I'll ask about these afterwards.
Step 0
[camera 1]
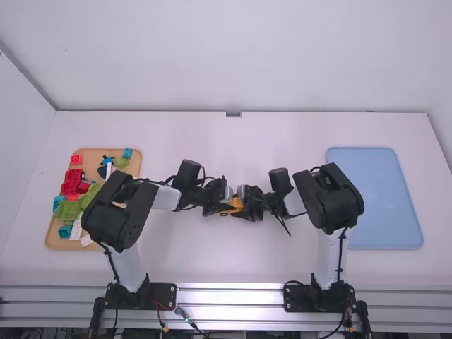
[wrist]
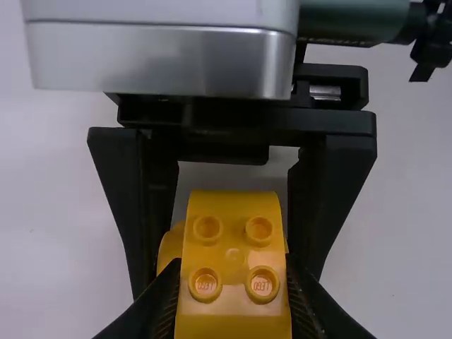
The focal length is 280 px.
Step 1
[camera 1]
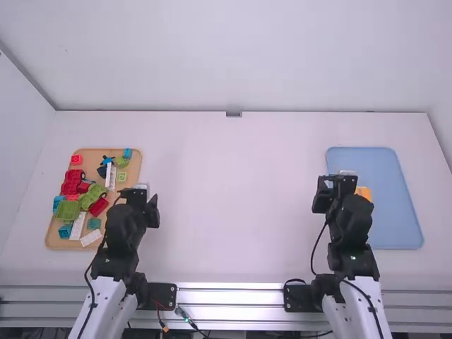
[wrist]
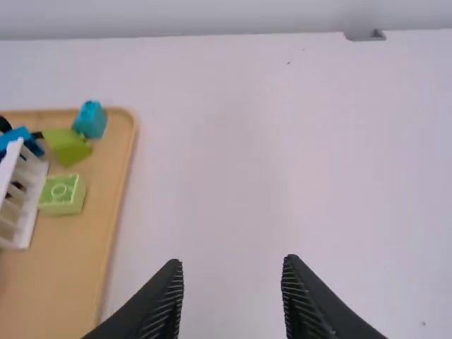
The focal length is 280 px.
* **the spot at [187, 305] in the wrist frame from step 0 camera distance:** 78mm.
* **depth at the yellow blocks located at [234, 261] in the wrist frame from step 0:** 86mm.
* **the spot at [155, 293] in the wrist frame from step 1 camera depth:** 67mm.
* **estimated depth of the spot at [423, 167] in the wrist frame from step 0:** 174mm.
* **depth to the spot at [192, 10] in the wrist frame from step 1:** 452mm.
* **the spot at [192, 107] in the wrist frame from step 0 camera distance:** 92mm.
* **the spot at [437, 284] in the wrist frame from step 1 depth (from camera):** 226mm.
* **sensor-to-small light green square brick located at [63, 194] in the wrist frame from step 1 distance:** 247mm.
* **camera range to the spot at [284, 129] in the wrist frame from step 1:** 330mm.
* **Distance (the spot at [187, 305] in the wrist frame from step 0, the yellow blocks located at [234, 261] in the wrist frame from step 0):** 19mm.
